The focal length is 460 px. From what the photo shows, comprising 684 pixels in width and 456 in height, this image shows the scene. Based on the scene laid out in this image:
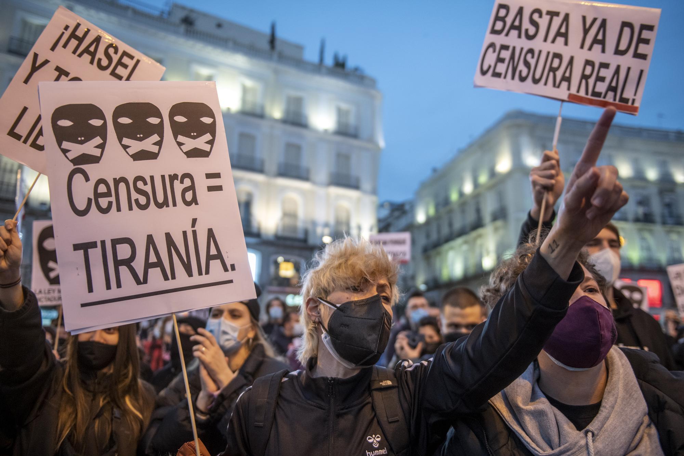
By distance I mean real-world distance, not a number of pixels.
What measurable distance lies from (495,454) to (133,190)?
6.28 feet

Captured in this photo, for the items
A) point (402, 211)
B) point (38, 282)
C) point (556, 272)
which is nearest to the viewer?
point (556, 272)

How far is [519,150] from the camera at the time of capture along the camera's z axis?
100 ft

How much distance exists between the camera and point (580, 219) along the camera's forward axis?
1473 mm

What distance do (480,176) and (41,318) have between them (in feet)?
115

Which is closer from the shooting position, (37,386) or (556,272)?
(556,272)

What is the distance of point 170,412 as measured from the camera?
2.72 meters

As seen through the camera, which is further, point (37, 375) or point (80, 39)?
point (80, 39)

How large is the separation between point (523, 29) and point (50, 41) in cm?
293

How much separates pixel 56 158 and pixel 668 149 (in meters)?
39.2

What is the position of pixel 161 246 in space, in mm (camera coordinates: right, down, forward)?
(-814, 86, 2076)

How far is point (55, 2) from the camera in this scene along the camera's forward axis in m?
23.1

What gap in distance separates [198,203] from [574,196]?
1576mm

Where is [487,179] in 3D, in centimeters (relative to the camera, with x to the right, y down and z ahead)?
(1053, -347, 3319)

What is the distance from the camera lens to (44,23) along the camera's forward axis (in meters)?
23.5

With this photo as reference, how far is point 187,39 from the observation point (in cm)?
2617

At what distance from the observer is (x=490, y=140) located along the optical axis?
1303 inches

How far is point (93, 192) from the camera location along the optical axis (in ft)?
6.77

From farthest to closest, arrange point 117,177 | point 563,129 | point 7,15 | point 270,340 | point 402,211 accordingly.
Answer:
1. point 402,211
2. point 563,129
3. point 7,15
4. point 270,340
5. point 117,177

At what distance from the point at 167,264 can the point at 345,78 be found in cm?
3044

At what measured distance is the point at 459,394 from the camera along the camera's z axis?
1.75m

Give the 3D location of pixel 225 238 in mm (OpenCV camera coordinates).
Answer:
(-547, 49, 2154)
